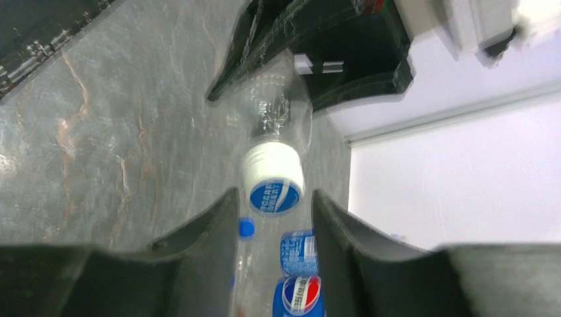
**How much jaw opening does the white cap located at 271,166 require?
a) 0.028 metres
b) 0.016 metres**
a)

